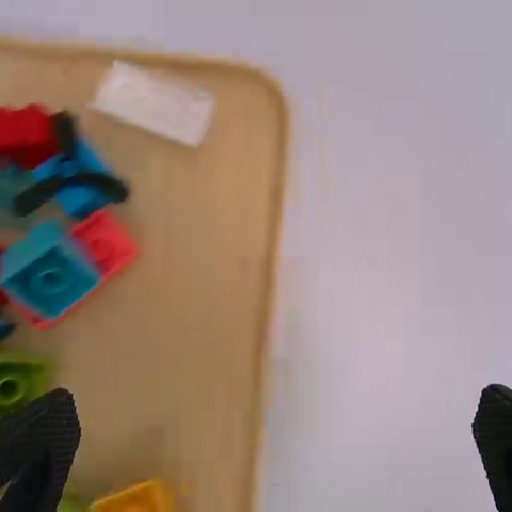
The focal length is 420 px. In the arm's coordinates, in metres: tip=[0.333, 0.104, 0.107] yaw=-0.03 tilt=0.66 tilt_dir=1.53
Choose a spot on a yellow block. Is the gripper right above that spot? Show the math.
Yellow block: at (149, 496)
Going straight down, the gripper lands at: (275, 372)
Gap right in the image ≈ -0.061 m
Gap up in the image ≈ -0.057 m
Image right, in the arm's axes = (cos(yaw), sin(yaw)) = (cos(-0.03), sin(-0.03)) = (1.000, -0.030)
Image up, in the arm's axes = (-sin(yaw), cos(yaw)) = (0.030, 1.000)
Move = gap right × image right + gap up × image up = -0.061 × (1.000, -0.030) + (-0.057) × (0.030, 1.000) = (-0.063, -0.055) m
New position = tip + move = (0.333, 0.104) + (-0.063, -0.055) = (0.270, 0.049) m
Length of the move = √((-0.063)² + (-0.055)²) = 0.084 m
Lined up (within 0.02 m)? 0.084 ≥ 0.02, so no
